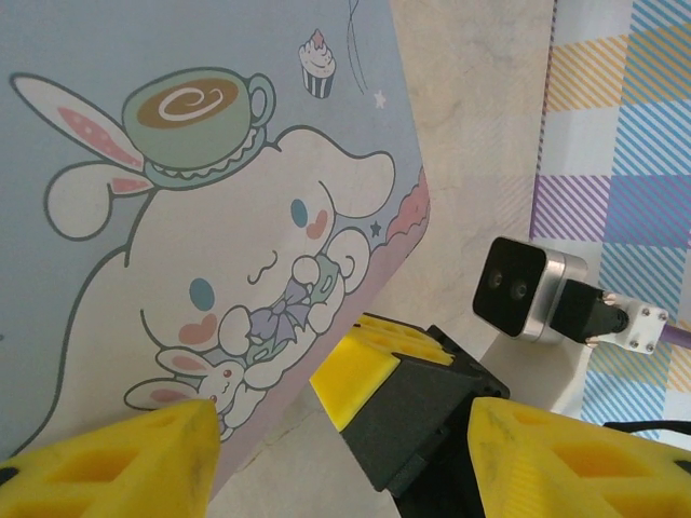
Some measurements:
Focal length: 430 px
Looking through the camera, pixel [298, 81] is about 11 centimeters away.
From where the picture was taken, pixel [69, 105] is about 7 centimeters away.
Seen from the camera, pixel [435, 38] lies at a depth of 31 centimeters.
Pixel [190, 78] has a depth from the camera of 9 centimeters.
